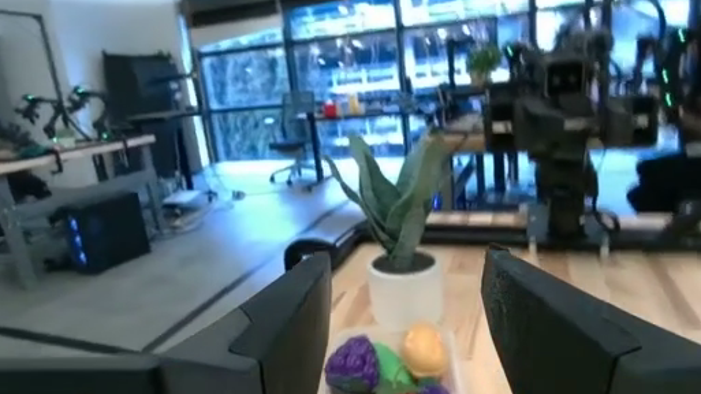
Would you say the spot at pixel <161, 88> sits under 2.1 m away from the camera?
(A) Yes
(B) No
B
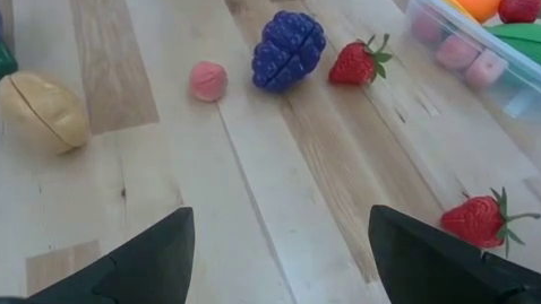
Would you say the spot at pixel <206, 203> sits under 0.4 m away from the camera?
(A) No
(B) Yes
B
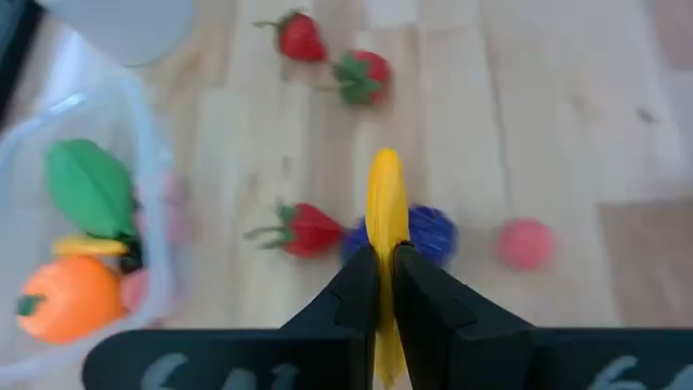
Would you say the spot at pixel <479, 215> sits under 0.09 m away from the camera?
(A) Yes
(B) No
B
